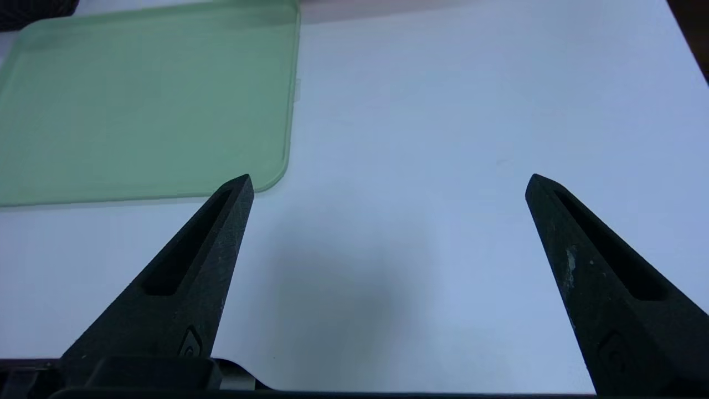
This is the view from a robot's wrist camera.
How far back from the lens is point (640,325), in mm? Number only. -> 66
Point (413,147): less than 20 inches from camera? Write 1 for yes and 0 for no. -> 1
